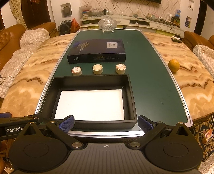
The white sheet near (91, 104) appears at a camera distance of 33 centimetres.
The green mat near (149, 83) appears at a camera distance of 38 centimetres.
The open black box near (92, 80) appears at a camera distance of 34 centimetres.
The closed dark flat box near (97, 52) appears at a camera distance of 43 centimetres.
